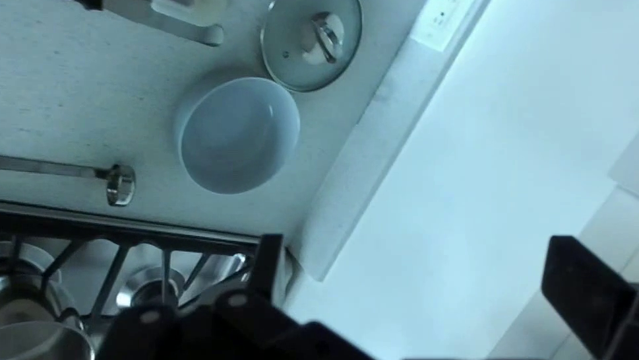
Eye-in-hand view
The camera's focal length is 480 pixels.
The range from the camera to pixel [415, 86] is 79.3 centimeters.
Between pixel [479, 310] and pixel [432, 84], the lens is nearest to pixel [479, 310].
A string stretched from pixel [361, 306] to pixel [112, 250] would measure 40.3 centimeters.
